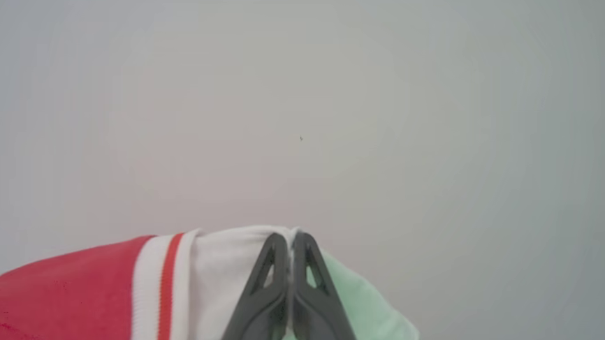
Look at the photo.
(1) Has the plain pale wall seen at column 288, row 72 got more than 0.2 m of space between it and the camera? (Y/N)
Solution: Y
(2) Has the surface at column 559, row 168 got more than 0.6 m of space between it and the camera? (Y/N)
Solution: N
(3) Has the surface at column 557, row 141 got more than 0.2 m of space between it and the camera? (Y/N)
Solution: Y
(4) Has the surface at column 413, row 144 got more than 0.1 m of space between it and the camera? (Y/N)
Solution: Y
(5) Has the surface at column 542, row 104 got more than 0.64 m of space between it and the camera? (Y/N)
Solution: N
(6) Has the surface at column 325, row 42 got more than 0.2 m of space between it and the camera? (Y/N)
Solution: Y
